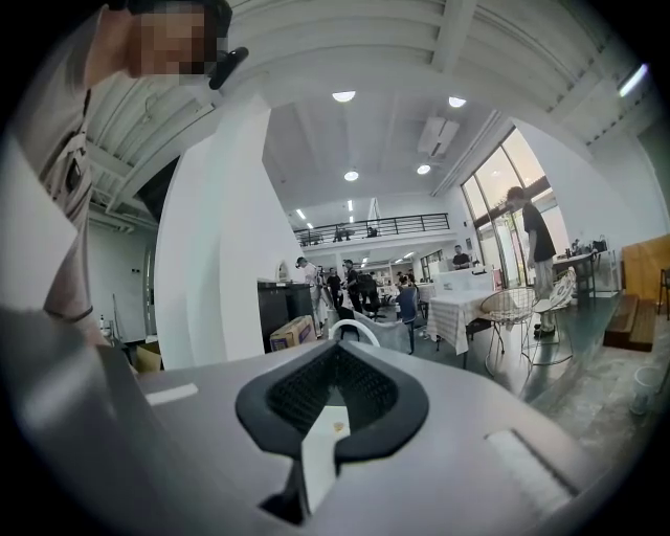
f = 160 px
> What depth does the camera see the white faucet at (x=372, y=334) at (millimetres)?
That's 413 millimetres.
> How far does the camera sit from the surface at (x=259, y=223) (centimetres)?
Looks like 247.5 centimetres.
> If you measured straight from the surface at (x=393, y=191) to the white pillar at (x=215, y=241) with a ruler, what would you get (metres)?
I'd say 7.285 metres.
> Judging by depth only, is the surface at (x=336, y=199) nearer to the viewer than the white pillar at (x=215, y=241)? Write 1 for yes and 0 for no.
0
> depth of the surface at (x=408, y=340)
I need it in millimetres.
Around 1065 millimetres.
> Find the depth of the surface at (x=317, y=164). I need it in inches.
It's roughly 210.2 inches from the lens.
